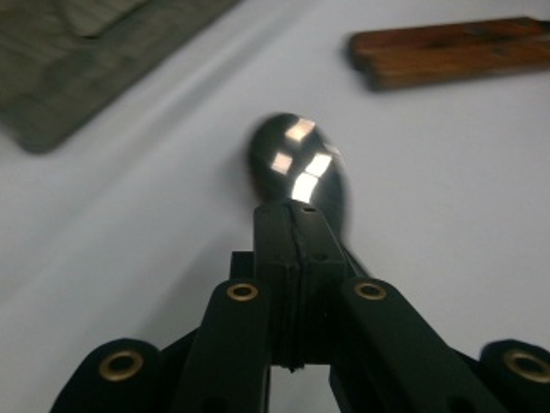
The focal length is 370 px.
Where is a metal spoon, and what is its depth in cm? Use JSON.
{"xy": [293, 159], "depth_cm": 12.3}
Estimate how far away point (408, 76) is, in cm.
16.1
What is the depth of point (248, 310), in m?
0.060
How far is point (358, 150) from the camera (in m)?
0.154
